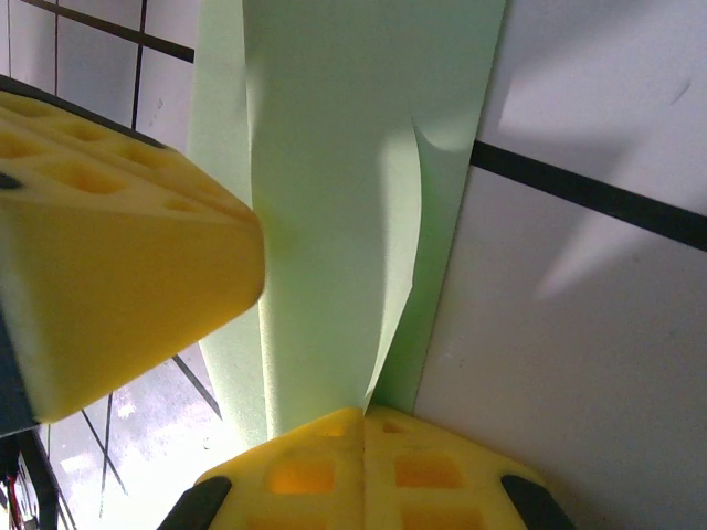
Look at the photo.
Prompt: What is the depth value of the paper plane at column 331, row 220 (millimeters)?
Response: Approximately 97 mm.

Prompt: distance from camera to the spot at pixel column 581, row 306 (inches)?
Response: Approximately 2.5 in.

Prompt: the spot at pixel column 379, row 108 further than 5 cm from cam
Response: Yes.

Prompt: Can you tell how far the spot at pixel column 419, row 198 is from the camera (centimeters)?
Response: Approximately 8.1 cm.

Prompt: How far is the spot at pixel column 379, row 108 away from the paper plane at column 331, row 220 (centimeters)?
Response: Approximately 2.6 cm.

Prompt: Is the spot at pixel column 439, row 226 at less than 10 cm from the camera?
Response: Yes.

